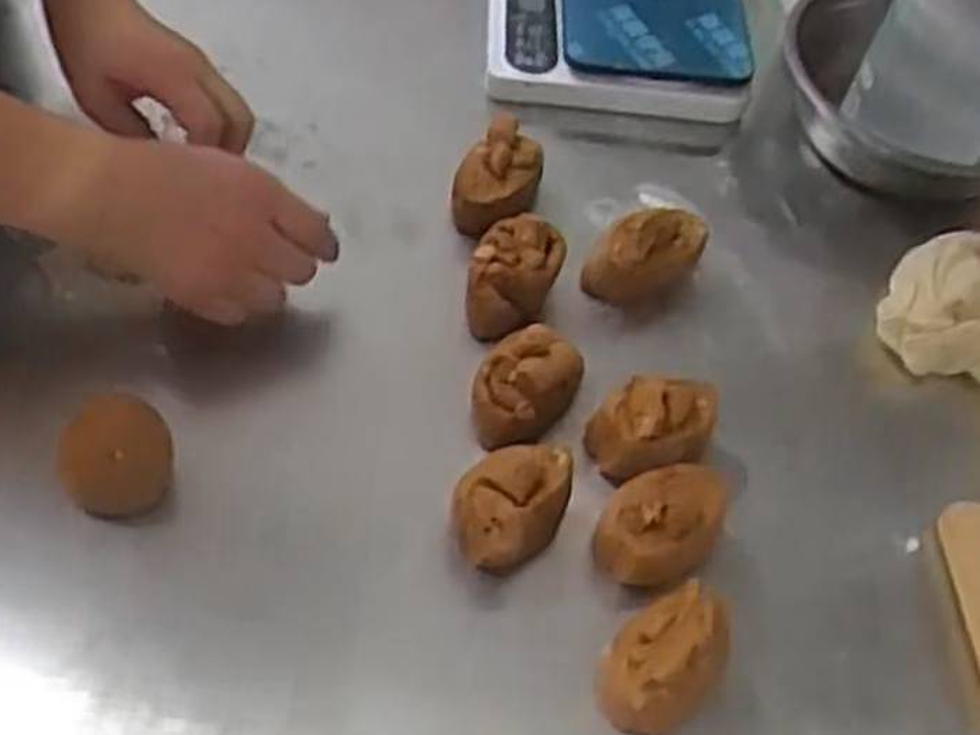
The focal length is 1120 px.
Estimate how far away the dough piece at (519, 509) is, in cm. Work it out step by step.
Edge pixels: (511, 446), (511, 571)
Actual size ≈ 6.1 cm
Apparent size = 571 - 446 = 125 px
Depth = focal length * actual size / apparent size = 1120 * 6.1 / 125 = 54.7 cm
